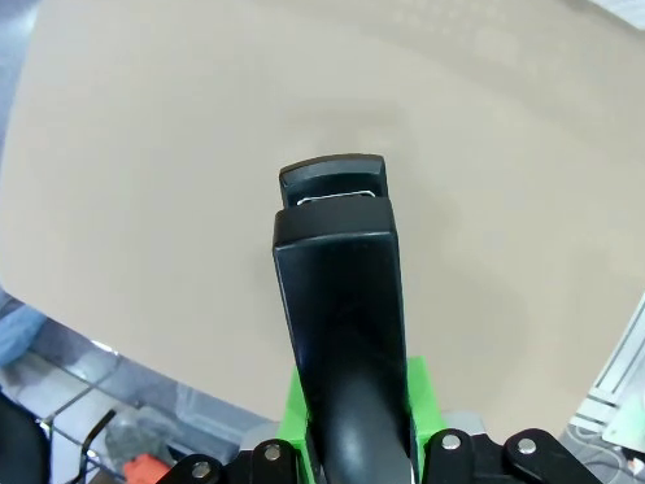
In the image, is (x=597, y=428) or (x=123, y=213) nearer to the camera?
(x=123, y=213)

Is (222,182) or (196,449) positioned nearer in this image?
(222,182)

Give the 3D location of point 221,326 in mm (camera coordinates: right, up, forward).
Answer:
(-87, -72, 395)

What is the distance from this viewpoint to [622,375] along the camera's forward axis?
497 millimetres

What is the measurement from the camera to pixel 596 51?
0.304m

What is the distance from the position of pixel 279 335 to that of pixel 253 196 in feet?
0.389

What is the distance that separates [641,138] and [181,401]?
1.519 meters

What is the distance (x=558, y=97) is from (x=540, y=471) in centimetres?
31.1

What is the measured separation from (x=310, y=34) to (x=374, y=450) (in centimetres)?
29.8

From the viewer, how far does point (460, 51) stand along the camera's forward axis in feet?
1.050

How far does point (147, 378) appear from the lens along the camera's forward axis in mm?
1484

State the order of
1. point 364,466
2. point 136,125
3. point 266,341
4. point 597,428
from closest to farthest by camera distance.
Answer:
point 364,466
point 136,125
point 266,341
point 597,428

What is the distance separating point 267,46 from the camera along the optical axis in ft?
1.100

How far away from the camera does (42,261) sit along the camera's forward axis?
404mm

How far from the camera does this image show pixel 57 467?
1675 mm

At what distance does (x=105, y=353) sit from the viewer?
147.5 centimetres

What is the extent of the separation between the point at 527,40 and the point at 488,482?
323mm

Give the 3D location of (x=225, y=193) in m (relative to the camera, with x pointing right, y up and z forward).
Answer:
(-0.077, 0.038, 0.367)

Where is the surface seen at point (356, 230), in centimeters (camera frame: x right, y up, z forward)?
(0.8, 0.3, 10.6)

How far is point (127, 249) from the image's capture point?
38.9 cm

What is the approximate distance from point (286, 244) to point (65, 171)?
0.358m

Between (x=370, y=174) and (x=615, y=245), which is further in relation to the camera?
(x=615, y=245)

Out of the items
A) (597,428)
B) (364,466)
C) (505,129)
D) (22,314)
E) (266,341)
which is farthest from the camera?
(22,314)
